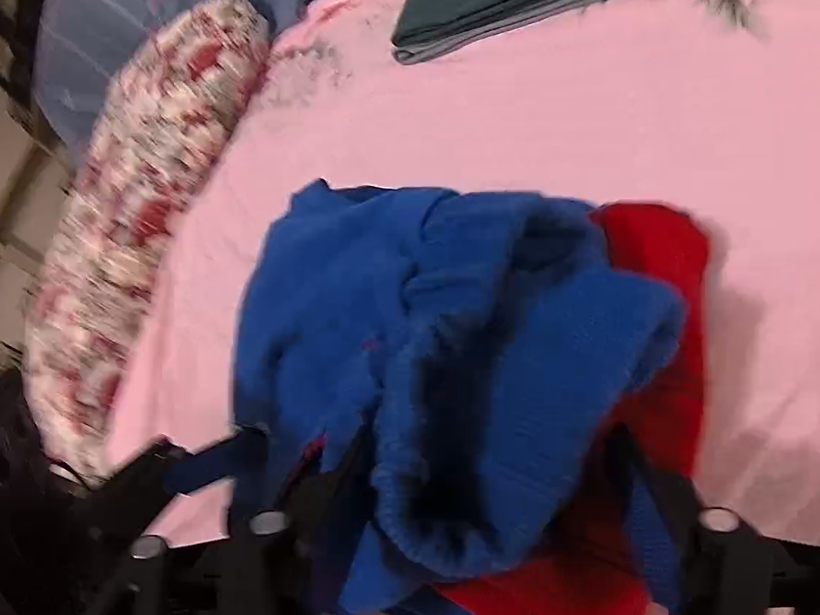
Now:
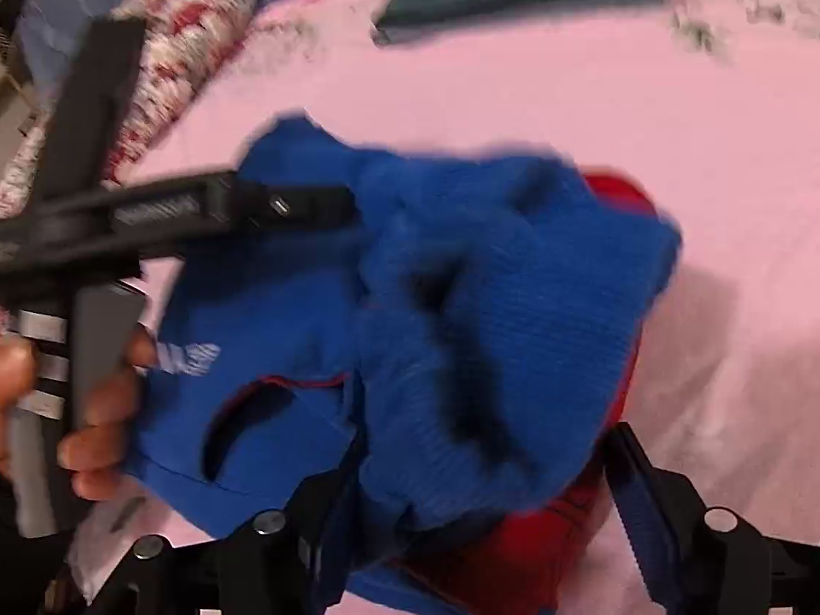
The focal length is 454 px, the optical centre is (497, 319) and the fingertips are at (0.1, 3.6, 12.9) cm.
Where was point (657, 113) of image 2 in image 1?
[703, 116]
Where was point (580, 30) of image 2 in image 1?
[608, 20]
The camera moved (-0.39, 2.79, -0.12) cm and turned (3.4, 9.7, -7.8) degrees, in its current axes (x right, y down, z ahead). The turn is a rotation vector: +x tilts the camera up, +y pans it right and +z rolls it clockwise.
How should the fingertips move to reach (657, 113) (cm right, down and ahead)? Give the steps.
In image 1: (703, 116)
Lens distortion: significant, but it mostly cancels in the depth
Without the rotation = (703, 116) rotated by (-3.4, -9.7, 7.8) degrees = (634, 181)
Disparity in y = 181 − 113 = 68 px
Pixels from centre = 181 − 319 = -138 px
Depth = (focal length × move down − pixels from centre × move ahead) / disparity = (454 × 2.79 − (-138) × (-0.12)) / 68 = (1266.66 − 16.56) / 68 = 1250.1 / 68 = 18.4 cm
Right of the camera ≈ 7.4 cm
Down from the camera ≈ -9.5 cm
From the fingertips = (right, down, depth) − fingertips = (7.4, -9.5, 18.4) − (0.1, 3.6, 12.9) = (7.3, -13.1, 5.5) cm
Is that point where the fingertips would close? no
